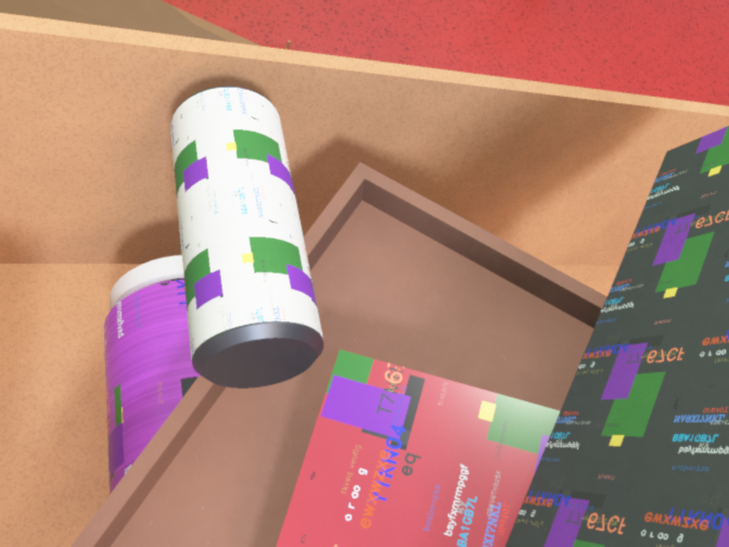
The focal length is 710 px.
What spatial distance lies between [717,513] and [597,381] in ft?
0.273

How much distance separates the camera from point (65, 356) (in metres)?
0.406

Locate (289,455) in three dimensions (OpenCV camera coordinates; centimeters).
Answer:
(-3.3, 7.9, 30.8)

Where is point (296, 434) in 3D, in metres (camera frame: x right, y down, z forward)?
(-0.030, 0.071, 0.312)

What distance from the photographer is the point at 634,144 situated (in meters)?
0.478

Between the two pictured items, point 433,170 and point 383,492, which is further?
point 433,170

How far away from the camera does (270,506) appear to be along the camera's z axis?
0.979 ft

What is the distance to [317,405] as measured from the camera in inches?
12.54

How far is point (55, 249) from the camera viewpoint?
0.430 metres

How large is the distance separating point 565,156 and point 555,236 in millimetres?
92

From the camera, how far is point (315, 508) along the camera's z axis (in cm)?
27.6

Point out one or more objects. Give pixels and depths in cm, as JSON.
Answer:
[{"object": "can", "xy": [241, 242], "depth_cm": 28.4}]

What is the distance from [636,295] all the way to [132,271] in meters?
0.247

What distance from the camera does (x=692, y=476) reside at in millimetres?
211

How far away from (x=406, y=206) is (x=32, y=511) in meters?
0.238

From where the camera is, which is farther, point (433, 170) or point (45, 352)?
point (433, 170)

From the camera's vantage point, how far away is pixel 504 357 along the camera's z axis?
335 millimetres

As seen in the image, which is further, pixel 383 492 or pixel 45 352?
pixel 45 352
